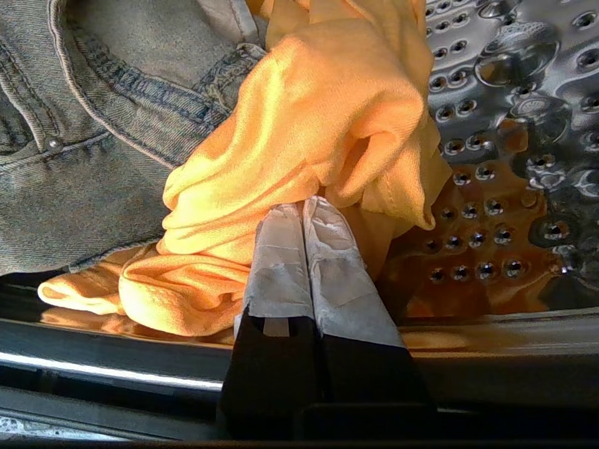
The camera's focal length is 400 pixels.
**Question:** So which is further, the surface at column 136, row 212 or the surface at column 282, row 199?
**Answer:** surface at column 136, row 212

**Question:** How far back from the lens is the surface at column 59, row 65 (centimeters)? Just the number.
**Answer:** 17.0

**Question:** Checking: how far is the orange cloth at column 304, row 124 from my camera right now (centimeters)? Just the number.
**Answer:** 11.5

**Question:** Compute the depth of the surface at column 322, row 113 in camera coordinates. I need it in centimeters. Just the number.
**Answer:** 11.4

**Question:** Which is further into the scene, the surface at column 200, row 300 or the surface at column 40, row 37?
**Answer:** surface at column 40, row 37

